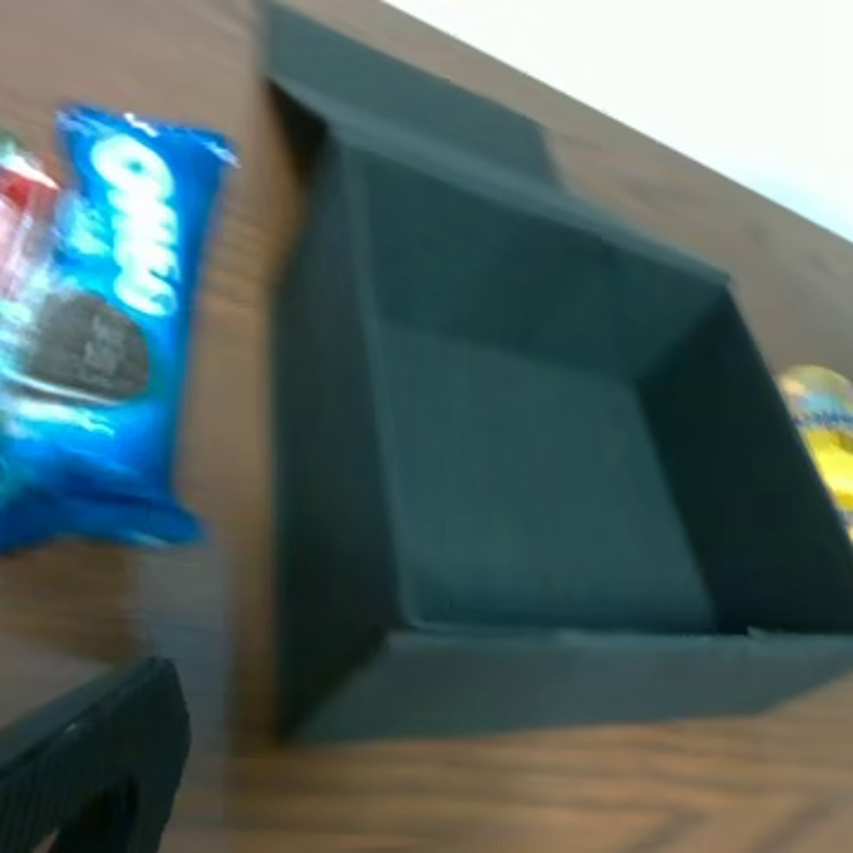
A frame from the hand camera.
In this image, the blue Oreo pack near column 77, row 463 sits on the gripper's left.
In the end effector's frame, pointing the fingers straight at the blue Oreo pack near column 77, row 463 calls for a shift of 11.4 centimetres to the left and 2.0 centimetres down.
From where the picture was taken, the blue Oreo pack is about 19.2 centimetres away.
